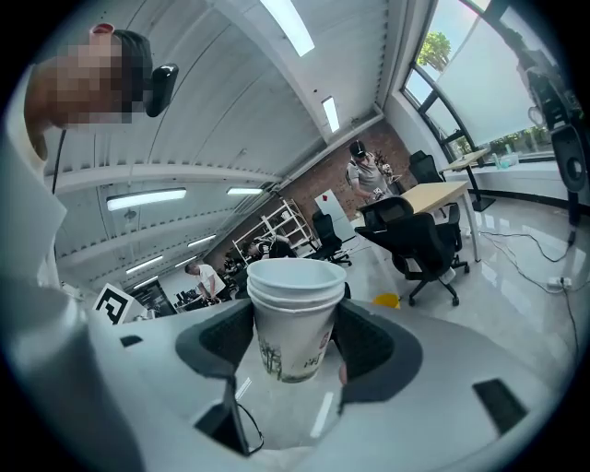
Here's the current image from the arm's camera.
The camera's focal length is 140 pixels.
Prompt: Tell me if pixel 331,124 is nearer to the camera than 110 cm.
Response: no

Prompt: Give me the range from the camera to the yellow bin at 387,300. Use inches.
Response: Around 37.6 in.

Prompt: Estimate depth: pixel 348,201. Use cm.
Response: The depth is 419.0 cm.

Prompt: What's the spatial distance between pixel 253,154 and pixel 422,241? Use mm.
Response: Approximately 3082 mm.

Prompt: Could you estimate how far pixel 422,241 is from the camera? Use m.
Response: I'd estimate 0.640 m.

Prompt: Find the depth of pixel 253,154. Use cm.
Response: About 266.7 cm.

